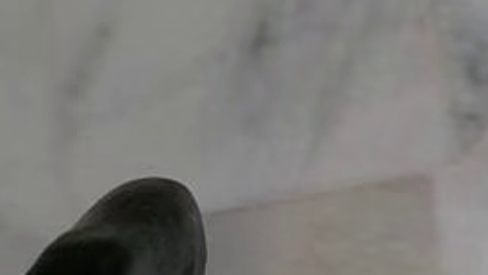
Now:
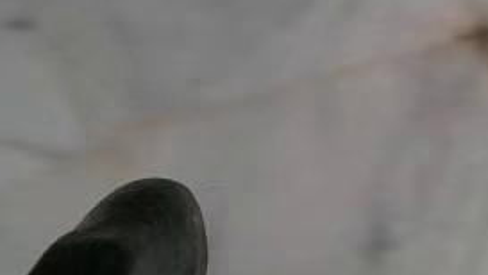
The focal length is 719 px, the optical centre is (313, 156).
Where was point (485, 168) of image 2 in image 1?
out of view
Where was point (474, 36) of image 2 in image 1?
out of view
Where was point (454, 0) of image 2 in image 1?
out of view
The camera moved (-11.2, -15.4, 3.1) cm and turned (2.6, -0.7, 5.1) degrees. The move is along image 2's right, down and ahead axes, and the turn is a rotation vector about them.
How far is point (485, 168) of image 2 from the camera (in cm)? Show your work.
Same point in image 1: out of view, so can't triangulate
Depth ≈ 66.0 cm
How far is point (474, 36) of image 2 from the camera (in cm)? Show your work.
Same point in image 1: out of view, so can't triangulate
Depth ≈ 68.4 cm
